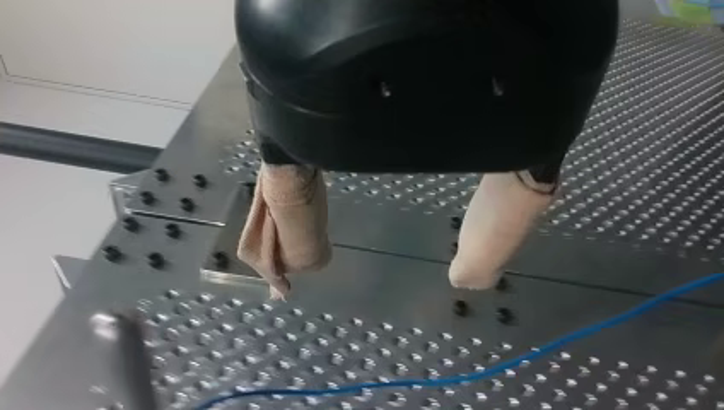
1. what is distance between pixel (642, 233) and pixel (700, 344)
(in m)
roughly 0.116 metres
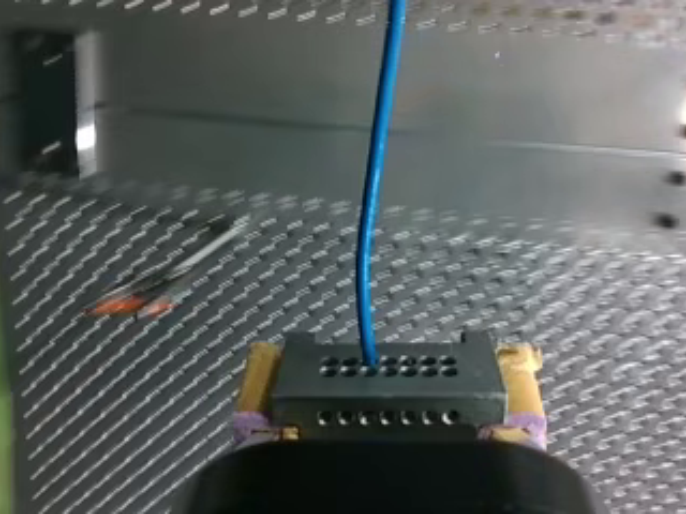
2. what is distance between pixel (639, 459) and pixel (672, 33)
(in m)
roughly 0.308 metres
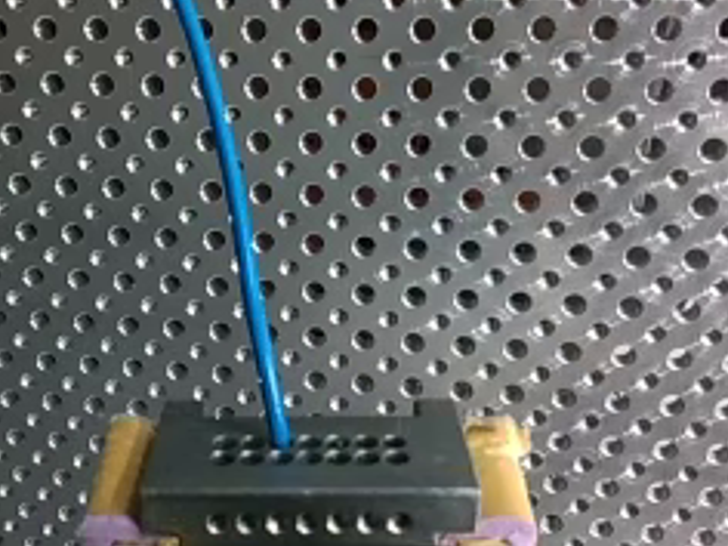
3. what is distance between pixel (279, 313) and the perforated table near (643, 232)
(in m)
roughly 0.142 metres
